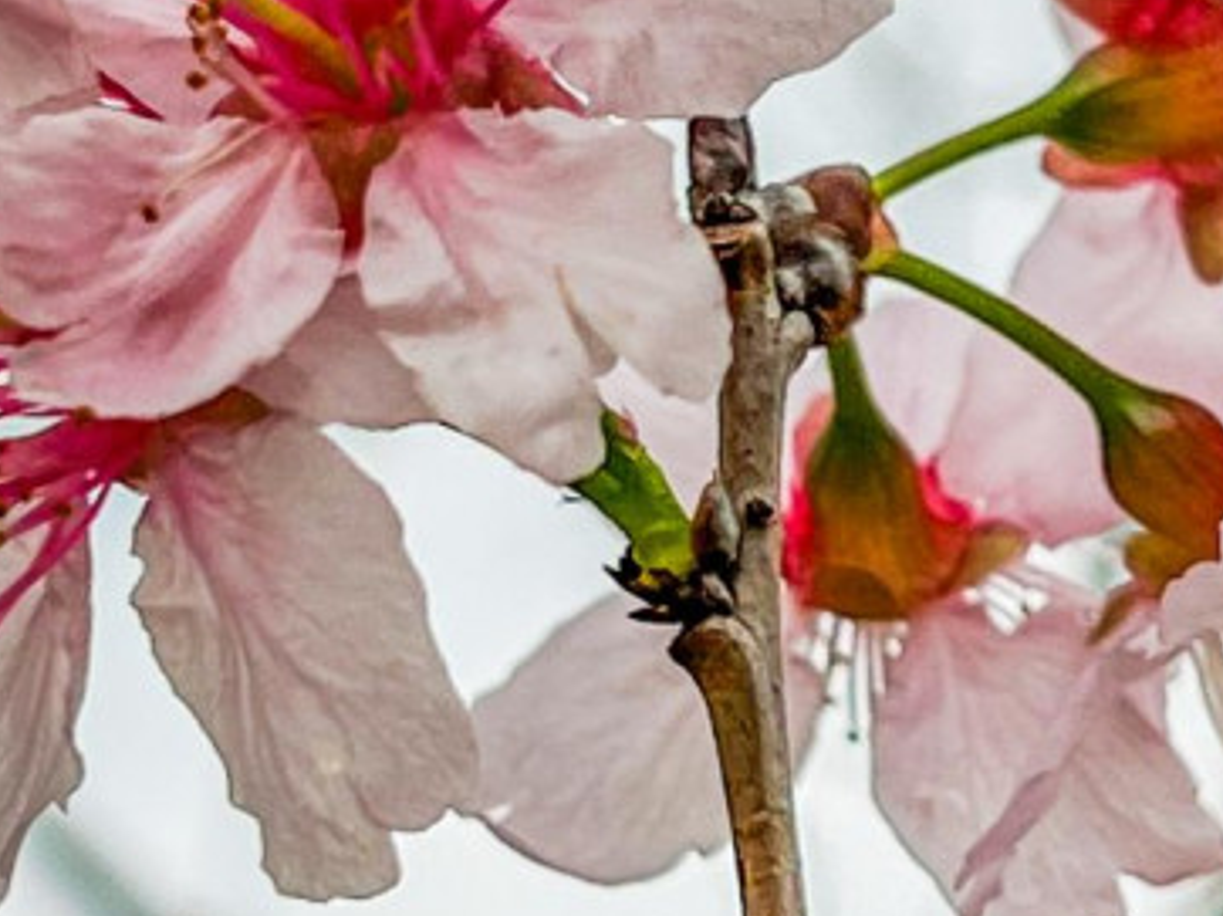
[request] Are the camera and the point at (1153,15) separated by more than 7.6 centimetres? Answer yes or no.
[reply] Yes
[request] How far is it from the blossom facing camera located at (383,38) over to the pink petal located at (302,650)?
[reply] Approximately 2 centimetres
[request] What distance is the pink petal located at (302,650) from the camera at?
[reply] Approximately 14 centimetres
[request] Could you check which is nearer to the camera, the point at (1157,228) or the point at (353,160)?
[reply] The point at (353,160)
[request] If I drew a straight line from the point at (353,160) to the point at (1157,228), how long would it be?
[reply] Approximately 4 centimetres
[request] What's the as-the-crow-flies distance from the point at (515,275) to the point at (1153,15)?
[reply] Approximately 4 centimetres
